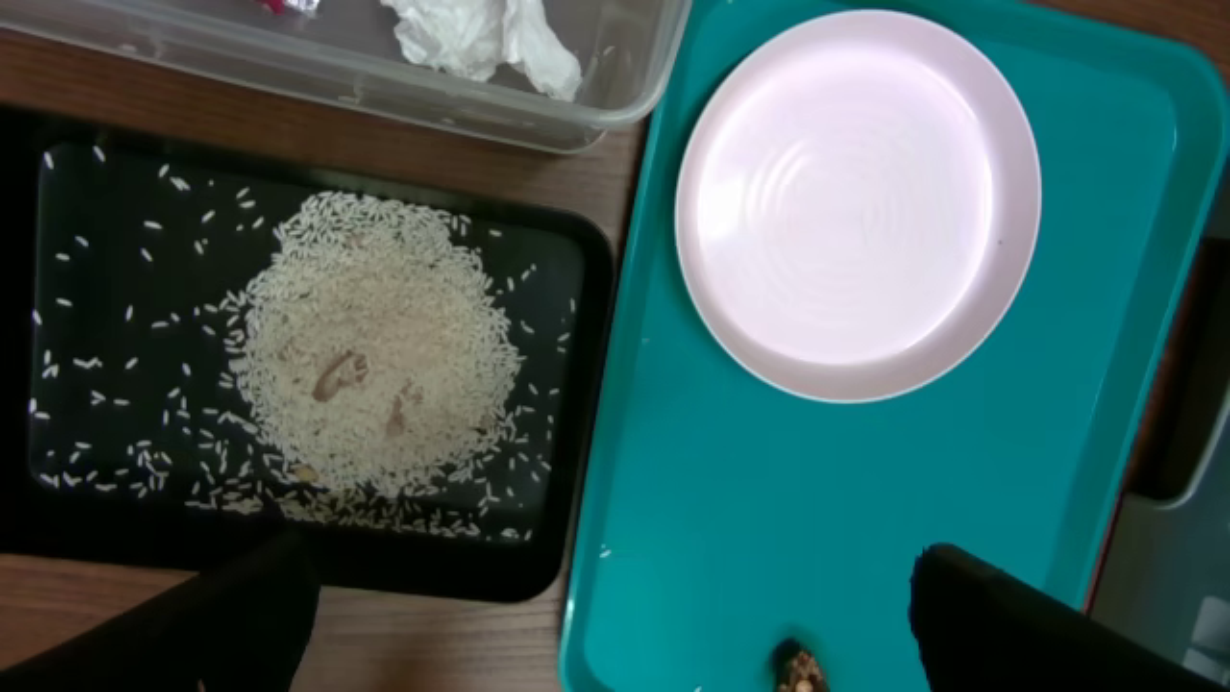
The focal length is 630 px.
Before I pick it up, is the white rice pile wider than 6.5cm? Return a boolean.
true

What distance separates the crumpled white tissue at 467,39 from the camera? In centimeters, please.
25.5cm

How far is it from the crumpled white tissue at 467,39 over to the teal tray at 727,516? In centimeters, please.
26.6cm

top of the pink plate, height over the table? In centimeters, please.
1.5cm

